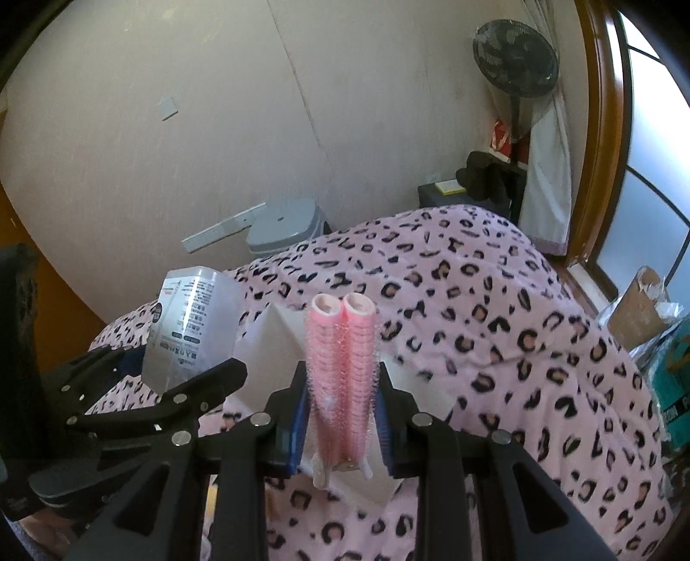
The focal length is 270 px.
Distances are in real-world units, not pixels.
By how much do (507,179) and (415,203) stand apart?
0.50 meters

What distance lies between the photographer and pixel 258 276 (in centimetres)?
58.5

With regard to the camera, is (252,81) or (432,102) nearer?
(252,81)

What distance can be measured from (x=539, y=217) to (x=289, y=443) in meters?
1.28

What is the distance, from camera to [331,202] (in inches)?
47.37

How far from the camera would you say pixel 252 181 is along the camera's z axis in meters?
1.06

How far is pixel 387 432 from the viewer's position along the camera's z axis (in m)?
0.08

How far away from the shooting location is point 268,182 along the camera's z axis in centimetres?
107.6

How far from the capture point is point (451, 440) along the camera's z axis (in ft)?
0.22

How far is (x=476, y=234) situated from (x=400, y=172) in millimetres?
772

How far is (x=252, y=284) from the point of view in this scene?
582mm

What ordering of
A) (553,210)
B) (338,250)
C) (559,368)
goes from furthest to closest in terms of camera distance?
1. (553,210)
2. (338,250)
3. (559,368)

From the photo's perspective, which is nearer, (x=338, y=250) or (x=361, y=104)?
(x=338, y=250)

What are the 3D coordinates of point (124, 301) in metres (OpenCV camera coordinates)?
(-1.475, 0.021, 1.381)

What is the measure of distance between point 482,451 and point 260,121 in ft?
3.83

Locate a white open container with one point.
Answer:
(276, 345)

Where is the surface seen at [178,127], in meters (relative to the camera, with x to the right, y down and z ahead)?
(-0.679, -0.720, 0.790)

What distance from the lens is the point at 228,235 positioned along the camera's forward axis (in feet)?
4.03
